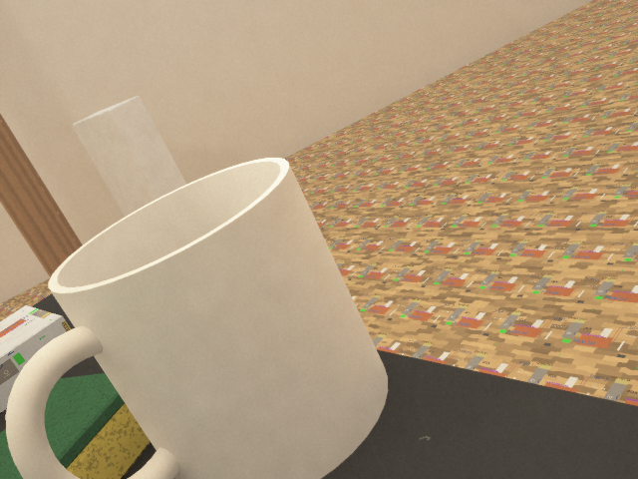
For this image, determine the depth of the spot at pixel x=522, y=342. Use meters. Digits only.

1.32

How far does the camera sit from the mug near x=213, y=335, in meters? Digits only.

0.18

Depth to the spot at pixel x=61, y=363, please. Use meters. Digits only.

0.18

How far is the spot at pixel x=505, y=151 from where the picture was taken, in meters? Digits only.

2.37

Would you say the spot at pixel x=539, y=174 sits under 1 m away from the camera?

no

